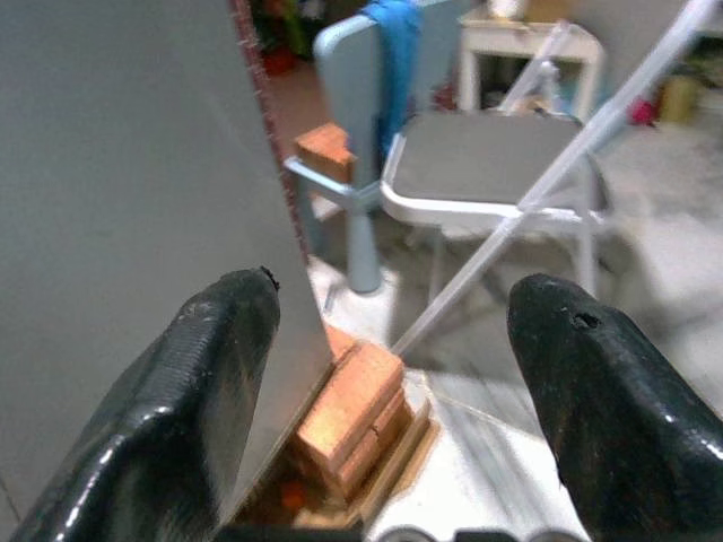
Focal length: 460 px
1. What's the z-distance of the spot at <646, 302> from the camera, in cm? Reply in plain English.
In camera coordinates, the spot at <646, 302> has a depth of 107.3 cm.
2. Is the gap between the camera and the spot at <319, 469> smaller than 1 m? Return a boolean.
True
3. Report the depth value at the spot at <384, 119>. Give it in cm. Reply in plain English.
Relative to the camera, the spot at <384, 119> sits at a depth of 94.9 cm.
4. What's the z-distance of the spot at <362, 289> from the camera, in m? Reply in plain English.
Looking through the camera, the spot at <362, 289> is about 1.194 m away.
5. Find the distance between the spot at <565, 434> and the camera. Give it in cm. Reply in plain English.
The estimated depth of the spot at <565, 434> from the camera is 7.8 cm.
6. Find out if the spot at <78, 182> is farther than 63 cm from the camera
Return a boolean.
False
